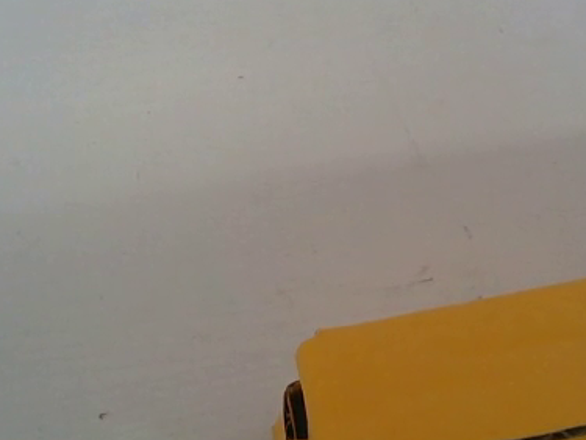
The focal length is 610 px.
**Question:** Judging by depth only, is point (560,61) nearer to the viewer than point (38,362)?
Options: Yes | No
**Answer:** No

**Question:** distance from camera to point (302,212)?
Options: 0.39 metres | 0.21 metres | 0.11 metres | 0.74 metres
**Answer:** 0.21 metres

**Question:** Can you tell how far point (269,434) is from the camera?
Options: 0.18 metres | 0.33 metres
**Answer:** 0.18 metres

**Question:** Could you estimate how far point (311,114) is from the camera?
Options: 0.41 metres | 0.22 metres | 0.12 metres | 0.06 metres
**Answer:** 0.22 metres

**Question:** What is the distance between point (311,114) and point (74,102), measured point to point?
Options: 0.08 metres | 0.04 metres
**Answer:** 0.08 metres

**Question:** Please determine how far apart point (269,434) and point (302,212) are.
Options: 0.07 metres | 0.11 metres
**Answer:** 0.07 metres

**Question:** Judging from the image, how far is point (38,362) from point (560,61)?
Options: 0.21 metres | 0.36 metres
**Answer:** 0.21 metres

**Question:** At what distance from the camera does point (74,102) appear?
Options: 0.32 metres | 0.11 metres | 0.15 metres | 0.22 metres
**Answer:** 0.22 metres

